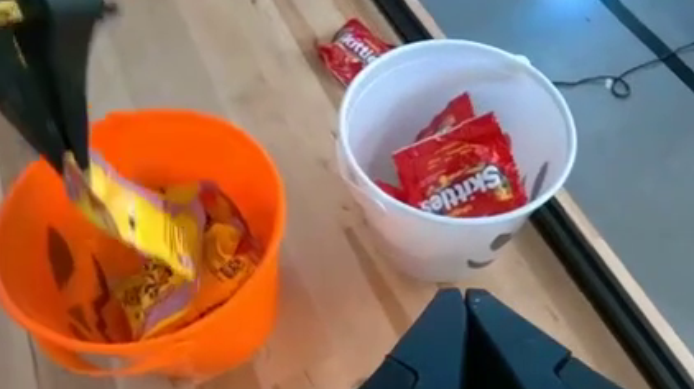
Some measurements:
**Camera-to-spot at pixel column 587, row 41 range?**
1804mm

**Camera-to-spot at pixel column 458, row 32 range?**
1844mm

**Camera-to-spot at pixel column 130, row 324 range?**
362mm

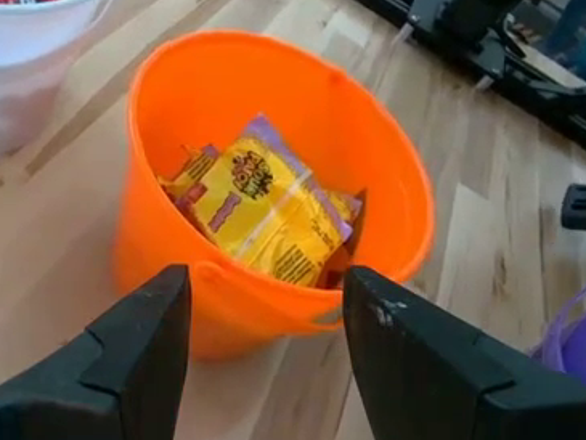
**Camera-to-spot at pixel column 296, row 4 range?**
541mm

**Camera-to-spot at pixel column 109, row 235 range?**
290mm

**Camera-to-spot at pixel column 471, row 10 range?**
590mm

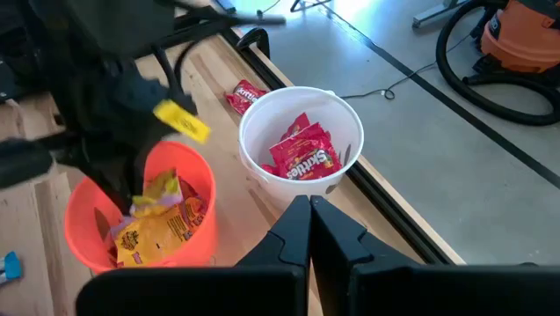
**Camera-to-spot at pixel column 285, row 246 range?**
67mm

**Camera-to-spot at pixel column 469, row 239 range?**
1241mm

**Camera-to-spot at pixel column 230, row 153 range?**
460mm

